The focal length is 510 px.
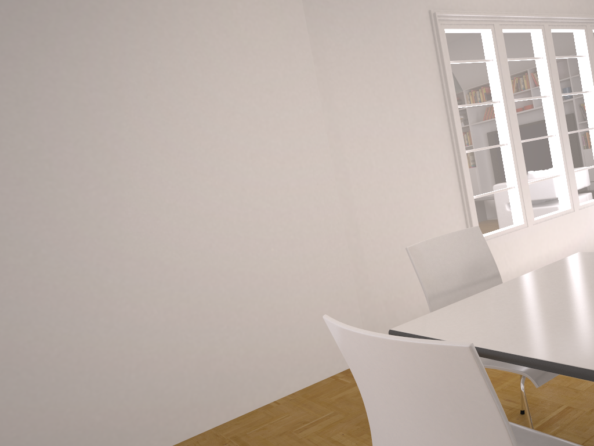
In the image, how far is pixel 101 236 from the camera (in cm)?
270

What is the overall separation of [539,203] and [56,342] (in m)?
4.44

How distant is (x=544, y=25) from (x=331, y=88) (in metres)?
2.86

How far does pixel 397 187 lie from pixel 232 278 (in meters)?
1.64

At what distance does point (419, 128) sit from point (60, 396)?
10.4ft

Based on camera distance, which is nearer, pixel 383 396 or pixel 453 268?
pixel 383 396

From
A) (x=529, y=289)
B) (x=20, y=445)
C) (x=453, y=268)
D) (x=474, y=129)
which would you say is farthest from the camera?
(x=474, y=129)

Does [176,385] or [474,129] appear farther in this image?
[474,129]

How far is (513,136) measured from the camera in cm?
485

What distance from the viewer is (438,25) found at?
435cm

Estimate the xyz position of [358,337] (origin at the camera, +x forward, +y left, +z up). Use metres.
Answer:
(1.16, -0.14, -0.28)

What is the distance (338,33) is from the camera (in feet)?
12.6

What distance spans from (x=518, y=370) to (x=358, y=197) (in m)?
2.14

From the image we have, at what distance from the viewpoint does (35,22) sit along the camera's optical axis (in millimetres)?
2596

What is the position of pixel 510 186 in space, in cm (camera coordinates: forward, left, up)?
(486, -201, 25)

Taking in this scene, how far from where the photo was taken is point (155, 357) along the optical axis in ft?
9.22

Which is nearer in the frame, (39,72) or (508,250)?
(39,72)

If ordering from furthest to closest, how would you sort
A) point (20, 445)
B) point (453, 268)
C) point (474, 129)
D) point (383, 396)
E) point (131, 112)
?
point (474, 129)
point (131, 112)
point (20, 445)
point (453, 268)
point (383, 396)

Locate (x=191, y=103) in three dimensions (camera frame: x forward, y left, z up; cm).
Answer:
(301, 62, 63)

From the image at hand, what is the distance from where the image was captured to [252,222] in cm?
317

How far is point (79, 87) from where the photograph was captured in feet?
8.82

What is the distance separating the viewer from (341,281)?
3.49 metres

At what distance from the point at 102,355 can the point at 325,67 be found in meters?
2.42
